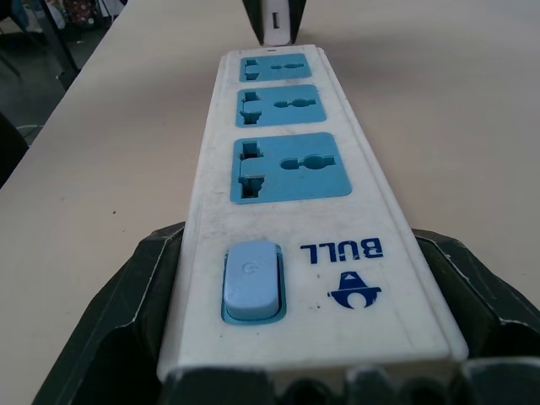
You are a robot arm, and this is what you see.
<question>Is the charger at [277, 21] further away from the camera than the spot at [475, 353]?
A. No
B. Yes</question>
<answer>B. Yes</answer>
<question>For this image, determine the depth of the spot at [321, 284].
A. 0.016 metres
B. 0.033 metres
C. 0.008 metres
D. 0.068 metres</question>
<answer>D. 0.068 metres</answer>
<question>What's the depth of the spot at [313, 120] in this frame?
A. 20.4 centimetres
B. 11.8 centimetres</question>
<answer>B. 11.8 centimetres</answer>
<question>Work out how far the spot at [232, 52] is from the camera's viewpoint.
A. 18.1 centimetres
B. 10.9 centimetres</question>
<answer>A. 18.1 centimetres</answer>
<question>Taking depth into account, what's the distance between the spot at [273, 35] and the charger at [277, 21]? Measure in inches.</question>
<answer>0.4 inches</answer>
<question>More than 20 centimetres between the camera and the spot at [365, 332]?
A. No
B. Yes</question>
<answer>A. No</answer>
